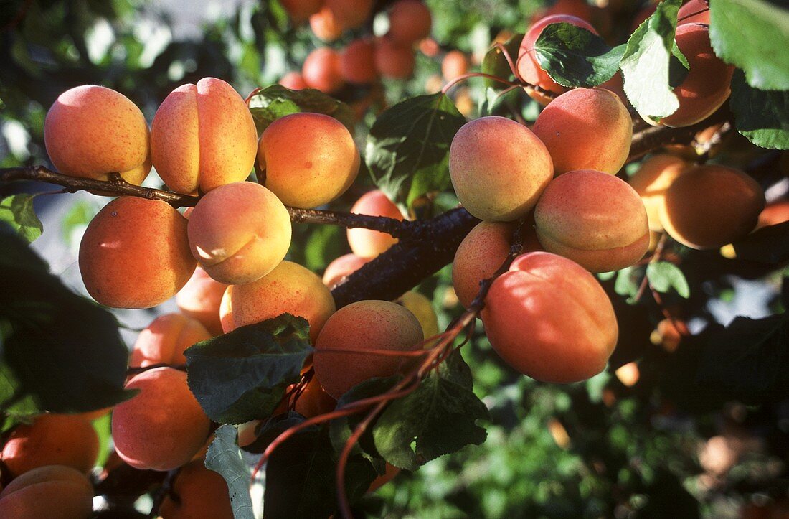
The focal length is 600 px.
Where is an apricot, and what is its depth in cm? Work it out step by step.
Position in the image: (550, 319)
Endpoints: (499, 276), (605, 365)
Span in pixels = √((605 − 499)² + (365 − 276)²) = 138 px
Real span ≈ 4.8 cm
Distance from the camera = focal length × real span ÷ span in pixels = 600 × 4.8 ÷ 138 = 20.9 cm
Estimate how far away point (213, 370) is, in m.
0.228
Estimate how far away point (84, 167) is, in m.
0.232
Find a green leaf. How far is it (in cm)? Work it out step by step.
Position in the image: (247, 369)
Endpoints: (197, 399), (308, 331)
Span in pixels = √((308 − 197)² + (399 − 331)²) = 130 px
Real span ≈ 4.9 cm
Distance from the camera = focal length × real span ÷ span in pixels = 600 × 4.9 ÷ 130 = 22.6 cm
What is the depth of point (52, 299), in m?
0.212
